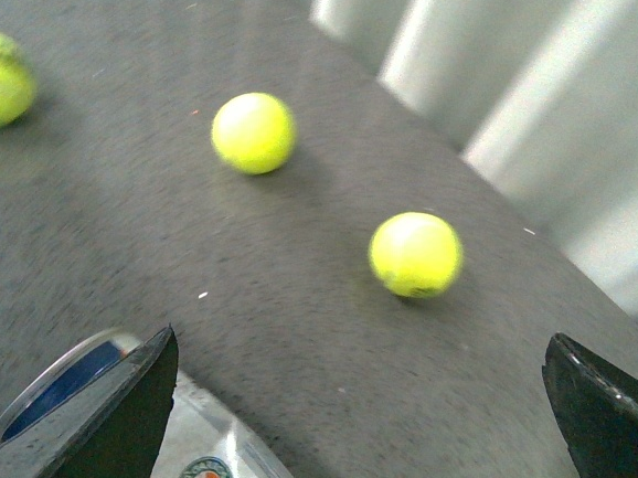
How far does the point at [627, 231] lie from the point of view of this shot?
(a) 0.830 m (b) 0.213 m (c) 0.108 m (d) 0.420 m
(d)
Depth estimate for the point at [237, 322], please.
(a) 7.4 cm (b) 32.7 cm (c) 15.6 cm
(b)
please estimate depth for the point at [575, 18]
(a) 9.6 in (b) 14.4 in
(b)
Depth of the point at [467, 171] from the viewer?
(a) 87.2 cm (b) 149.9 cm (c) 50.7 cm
(c)
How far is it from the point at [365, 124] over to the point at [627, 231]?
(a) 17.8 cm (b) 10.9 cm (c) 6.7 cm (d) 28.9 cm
(d)
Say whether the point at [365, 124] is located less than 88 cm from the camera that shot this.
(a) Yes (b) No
(a)
